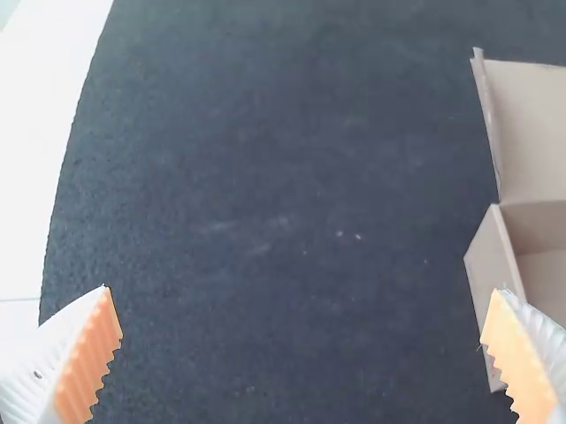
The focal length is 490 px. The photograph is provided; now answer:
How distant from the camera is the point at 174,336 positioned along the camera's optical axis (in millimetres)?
379

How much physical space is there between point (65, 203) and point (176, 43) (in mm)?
266

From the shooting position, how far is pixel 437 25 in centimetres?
60.5

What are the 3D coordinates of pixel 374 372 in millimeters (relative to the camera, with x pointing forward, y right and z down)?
(363, 54, 118)

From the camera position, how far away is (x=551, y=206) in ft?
1.116

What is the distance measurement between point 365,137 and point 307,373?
0.247 m

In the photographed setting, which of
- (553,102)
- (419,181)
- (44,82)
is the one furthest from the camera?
(44,82)

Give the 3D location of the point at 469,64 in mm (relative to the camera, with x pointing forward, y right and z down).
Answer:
(559, 208, -198)

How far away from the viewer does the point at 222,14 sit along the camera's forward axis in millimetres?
619

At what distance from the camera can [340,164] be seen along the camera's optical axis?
0.471 metres

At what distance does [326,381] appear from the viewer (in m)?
0.359

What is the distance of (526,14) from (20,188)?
76.4 centimetres

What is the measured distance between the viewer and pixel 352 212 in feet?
1.447

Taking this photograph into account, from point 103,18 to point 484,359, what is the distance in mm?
696

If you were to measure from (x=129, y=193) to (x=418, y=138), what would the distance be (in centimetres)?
29.9

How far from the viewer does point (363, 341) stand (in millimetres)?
377

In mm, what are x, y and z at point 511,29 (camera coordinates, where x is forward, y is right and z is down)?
(611, 307, -284)

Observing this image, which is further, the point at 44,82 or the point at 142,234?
the point at 44,82

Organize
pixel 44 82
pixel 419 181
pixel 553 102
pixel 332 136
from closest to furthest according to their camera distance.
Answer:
pixel 553 102, pixel 419 181, pixel 332 136, pixel 44 82

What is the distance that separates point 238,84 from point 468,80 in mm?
274

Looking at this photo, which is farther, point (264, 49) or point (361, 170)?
point (264, 49)

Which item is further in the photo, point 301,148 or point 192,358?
point 301,148

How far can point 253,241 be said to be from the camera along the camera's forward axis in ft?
1.397
